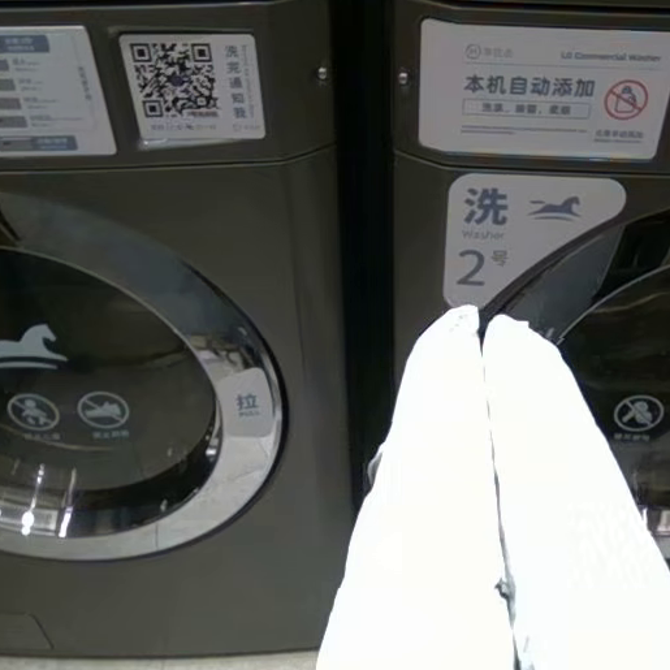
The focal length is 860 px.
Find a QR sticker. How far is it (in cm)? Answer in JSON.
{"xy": [197, 93], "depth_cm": 66.9}
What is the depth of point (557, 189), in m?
0.73
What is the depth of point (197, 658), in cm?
133.5
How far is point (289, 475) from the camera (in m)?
1.03
